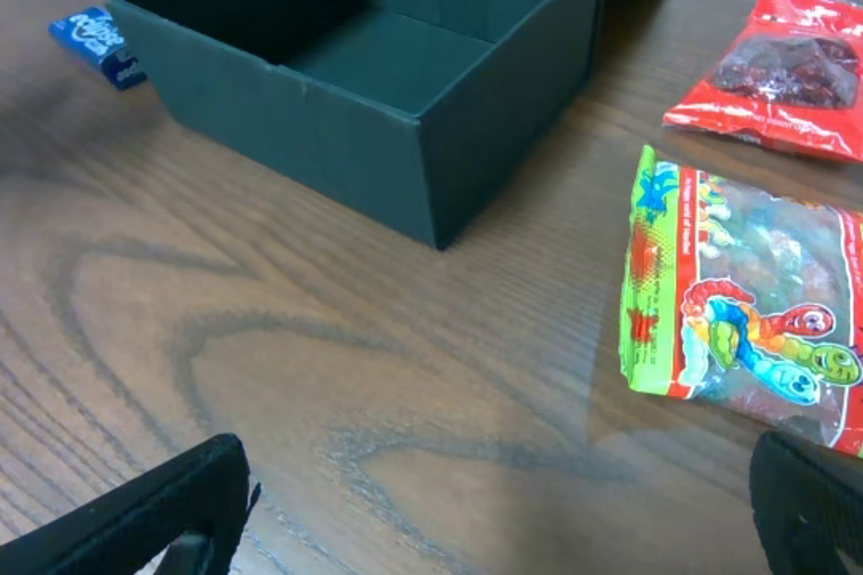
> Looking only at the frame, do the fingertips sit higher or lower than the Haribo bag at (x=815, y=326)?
Lower.
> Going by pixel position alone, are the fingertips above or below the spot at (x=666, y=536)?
Above.
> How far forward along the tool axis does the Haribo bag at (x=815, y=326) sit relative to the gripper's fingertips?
11.4 cm.
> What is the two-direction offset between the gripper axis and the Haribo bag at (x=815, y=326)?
Right by 13.2 cm, then down by 3.2 cm.
